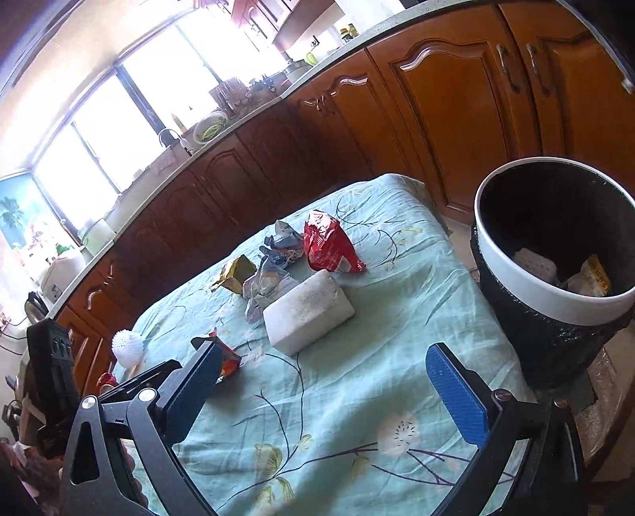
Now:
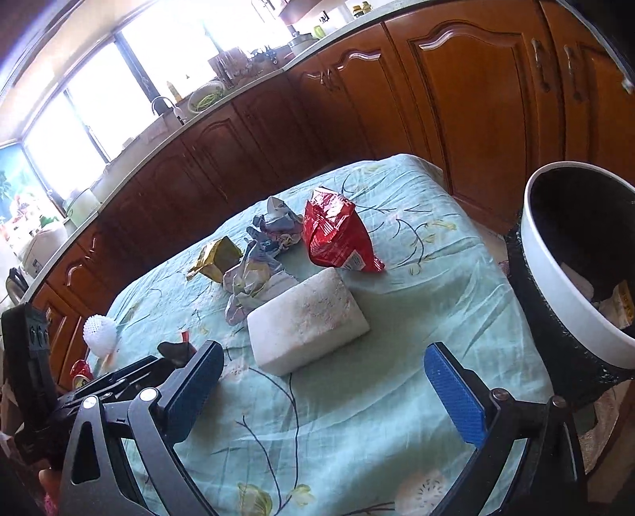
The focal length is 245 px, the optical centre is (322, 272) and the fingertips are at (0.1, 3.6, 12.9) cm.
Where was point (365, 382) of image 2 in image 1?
[353, 351]
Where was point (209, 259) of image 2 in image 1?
[230, 274]
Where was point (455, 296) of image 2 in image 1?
[420, 282]
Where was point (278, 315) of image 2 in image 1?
[286, 307]
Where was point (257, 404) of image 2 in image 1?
[272, 379]
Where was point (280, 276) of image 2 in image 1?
[287, 280]
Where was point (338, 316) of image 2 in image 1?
[329, 301]
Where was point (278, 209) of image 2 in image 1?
[284, 230]
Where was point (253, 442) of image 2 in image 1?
[268, 408]
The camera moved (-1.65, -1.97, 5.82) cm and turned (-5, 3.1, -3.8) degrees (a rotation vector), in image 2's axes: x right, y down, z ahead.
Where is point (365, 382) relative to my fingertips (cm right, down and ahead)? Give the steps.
In image 1: (353, 351)
Lens distortion: too large to triangulate
Depth by eye ≈ 13.9 cm
Right of the camera ≈ 2.7 cm
Down from the camera ≈ 6.8 cm
From the fingertips = (right, down, depth) − fingertips = (2.7, 6.8, 13.9) − (0.1, 3.6, 12.9) = (2.6, 3.2, 1.0) cm
Would closing now pinch that exact spot? no
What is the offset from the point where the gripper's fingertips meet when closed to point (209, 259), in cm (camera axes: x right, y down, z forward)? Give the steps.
In image 1: (230, 274)
Lens distortion: small
Without the rotation = (230, 274) rotated by (5, -3.1, 3.8) degrees = (215, 246)
Parallax in y = 246 − 259 = -13 px
Pixels from centre = 246 − 272 = -26 px
Depth = (focal length × move down − pixels from centre × move ahead) ÷ parallax = (245 × (-1.97) − (-26) × 5.82) ÷ (-13) = (-482.65 − (-151.32)) ÷ (-13) = -331.33 ÷ (-13) = 25.5 cm
Right of the camera ≈ -12.7 cm
Down from the camera ≈ -1.4 cm
From the fingertips = (right, down, depth) − fingertips = (-12.7, -1.4, 25.5) − (0.1, 3.6, 12.9) = (-12.8, -5.0, 12.6) cm
Would closing now pinch that exact spot? no
